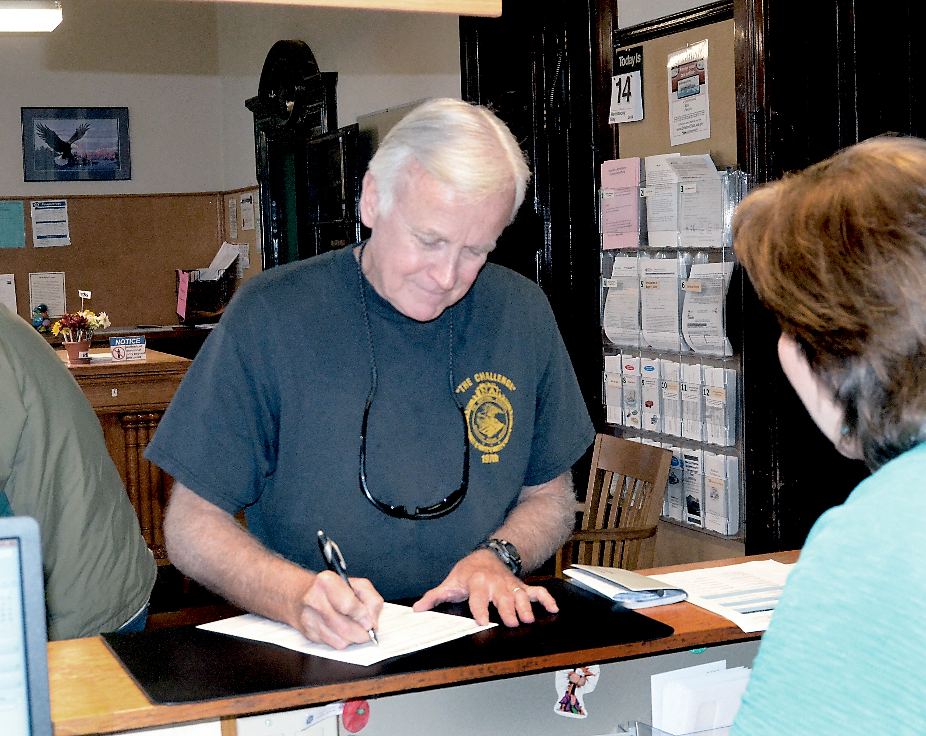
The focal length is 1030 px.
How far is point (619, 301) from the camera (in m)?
3.80
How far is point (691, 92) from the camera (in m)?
3.45
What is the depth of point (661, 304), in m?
3.62
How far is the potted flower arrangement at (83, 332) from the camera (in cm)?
540.6
